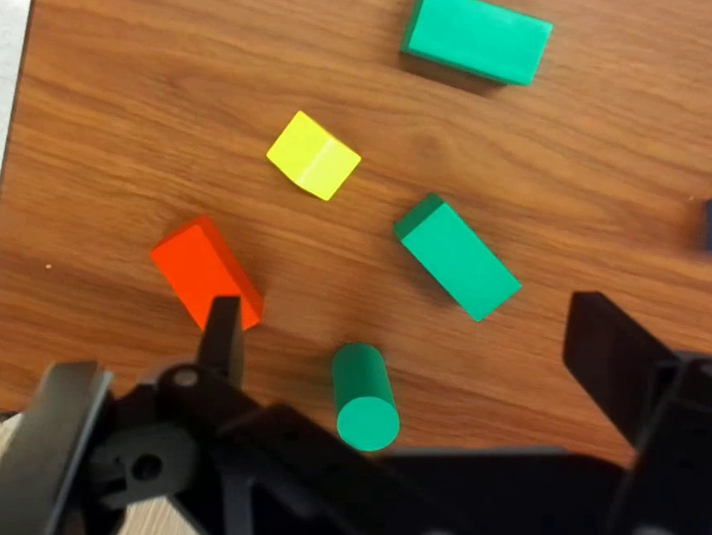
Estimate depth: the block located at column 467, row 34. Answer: The depth is 28.2 centimetres.
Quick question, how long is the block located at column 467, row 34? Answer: Around 6.4 centimetres long.
